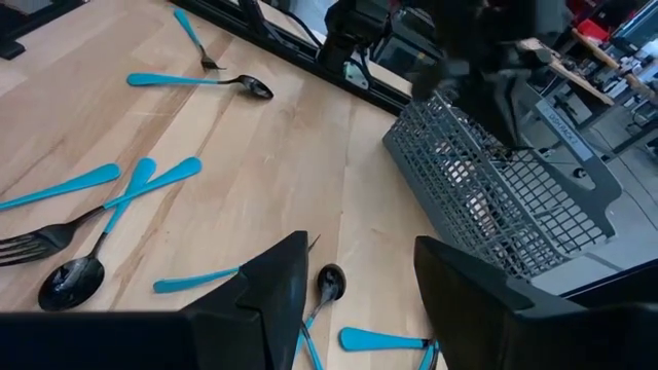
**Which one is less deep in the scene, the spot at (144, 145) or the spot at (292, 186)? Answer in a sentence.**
The closer one is the spot at (144, 145).

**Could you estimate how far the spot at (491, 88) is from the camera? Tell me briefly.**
About 342 millimetres from the camera.

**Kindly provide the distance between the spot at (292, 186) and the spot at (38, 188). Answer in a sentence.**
The distance is about 249 millimetres.

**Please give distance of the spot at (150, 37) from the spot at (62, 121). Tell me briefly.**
210 millimetres or so.

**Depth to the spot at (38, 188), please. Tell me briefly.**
About 286 millimetres.

